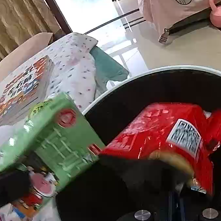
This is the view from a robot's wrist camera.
Operator: Please report the distance between the lens and pixel (89, 79). In inches, please.
Robot: 15.2 in
Operator: How far away does the red snack wrapper near (165, 137) sit from the point where this was shot? In inches, please.
Robot: 3.9 in
Operator: Estimate, in the real 3D scene, the distance from the red snack wrapper near (165, 137) to the carton near (50, 140). In inches, please.
Robot: 3.0 in
Operator: What distance is the carton near (50, 140) from the camera at? In inches, please.
Robot: 5.1 in
Operator: Pixel (5, 157) — depth? In inches, please.
Robot: 4.9 in
Operator: How far is pixel (140, 25) from me, looking through this camera? In inches, please.
Robot: 69.5 in
